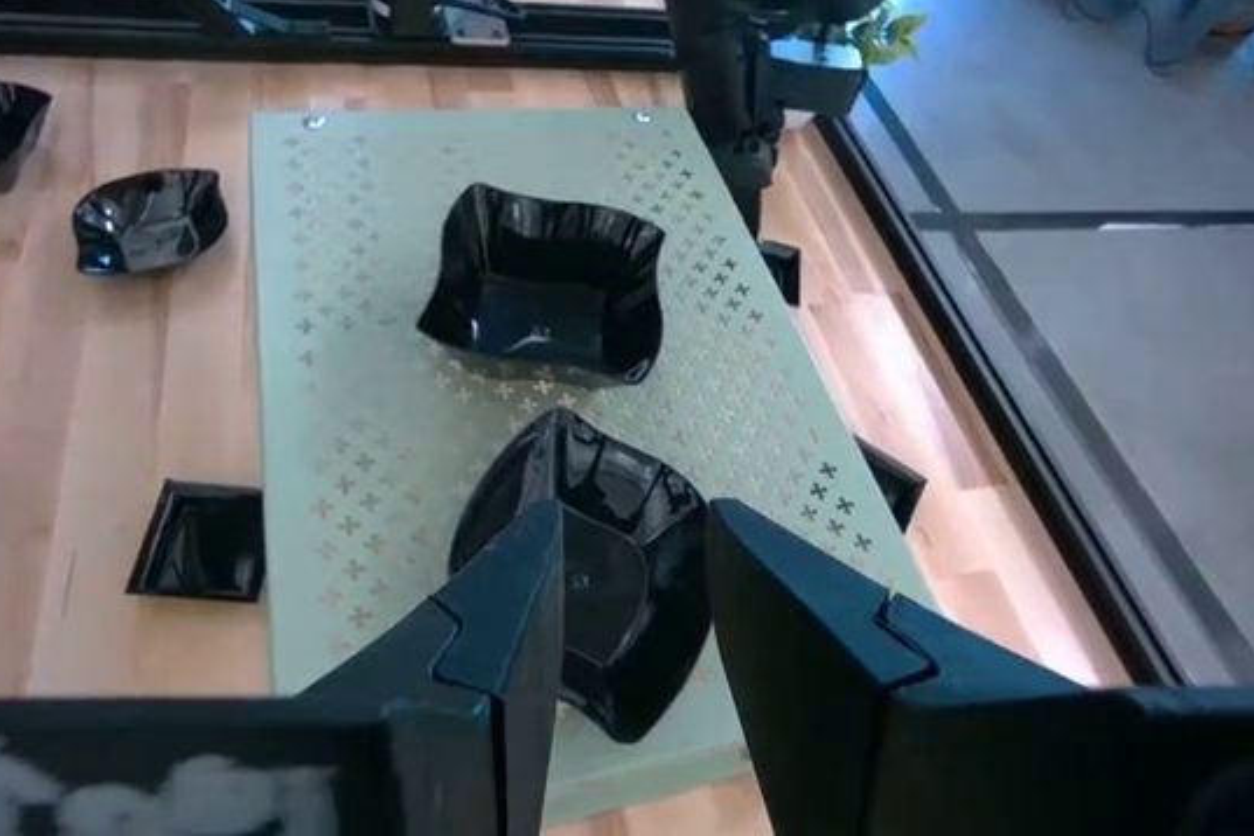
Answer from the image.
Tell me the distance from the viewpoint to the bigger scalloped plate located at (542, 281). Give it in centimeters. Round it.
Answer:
I'd estimate 33 centimeters.
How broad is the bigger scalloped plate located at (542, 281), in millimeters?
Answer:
Looks like 85 millimeters.
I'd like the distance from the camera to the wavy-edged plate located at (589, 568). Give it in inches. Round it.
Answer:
10 inches from the camera.
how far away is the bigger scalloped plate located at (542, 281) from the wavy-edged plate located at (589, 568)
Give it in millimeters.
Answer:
Best guess: 136 millimeters.
